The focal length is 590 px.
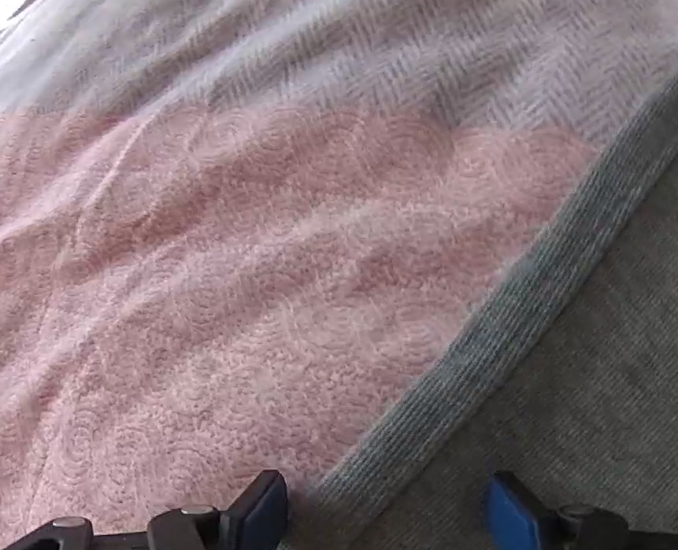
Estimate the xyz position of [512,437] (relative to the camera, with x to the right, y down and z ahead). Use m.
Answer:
(0.046, 0.043, 0.148)

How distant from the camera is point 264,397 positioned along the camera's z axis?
0.176 meters

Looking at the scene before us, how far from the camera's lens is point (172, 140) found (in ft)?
0.801

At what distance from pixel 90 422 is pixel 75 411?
0.41 inches

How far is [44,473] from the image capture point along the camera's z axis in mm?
192

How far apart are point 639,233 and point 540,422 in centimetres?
6.5

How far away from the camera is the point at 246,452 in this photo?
16.6 centimetres

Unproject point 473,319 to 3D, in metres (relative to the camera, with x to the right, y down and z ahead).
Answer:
(0.038, 0.012, 0.165)

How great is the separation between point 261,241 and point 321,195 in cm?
2.6

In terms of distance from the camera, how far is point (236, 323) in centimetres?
19.5

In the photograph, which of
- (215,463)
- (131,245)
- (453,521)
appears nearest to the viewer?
(453,521)

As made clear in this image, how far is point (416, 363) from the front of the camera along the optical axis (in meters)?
0.167

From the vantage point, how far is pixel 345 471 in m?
0.149

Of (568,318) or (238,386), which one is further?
(238,386)

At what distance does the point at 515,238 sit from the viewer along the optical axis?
0.177m

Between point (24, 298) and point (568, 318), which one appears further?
point (24, 298)

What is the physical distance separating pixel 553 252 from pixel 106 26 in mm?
289

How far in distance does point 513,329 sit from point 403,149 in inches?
3.13

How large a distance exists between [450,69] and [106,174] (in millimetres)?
154

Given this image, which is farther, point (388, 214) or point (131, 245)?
point (131, 245)

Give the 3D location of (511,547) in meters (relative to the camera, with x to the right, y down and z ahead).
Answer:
(0.036, 0.056, 0.109)

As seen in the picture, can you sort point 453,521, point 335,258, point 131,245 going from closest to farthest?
point 453,521, point 335,258, point 131,245

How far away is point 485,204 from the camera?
0.607 ft
